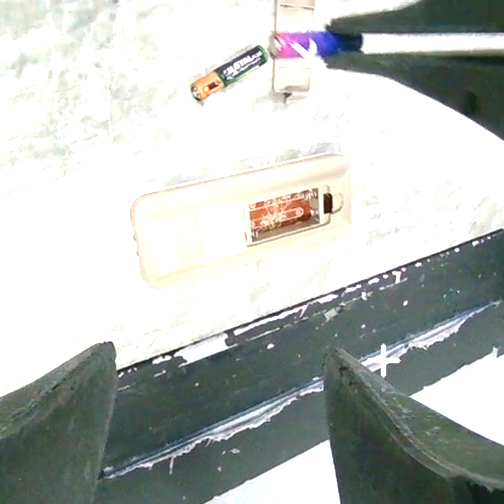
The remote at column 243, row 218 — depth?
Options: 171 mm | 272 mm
272 mm
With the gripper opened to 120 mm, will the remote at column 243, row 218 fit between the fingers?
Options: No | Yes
Yes
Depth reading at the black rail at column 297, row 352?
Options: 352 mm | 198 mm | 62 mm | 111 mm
352 mm
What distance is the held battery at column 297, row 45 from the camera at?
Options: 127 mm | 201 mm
201 mm
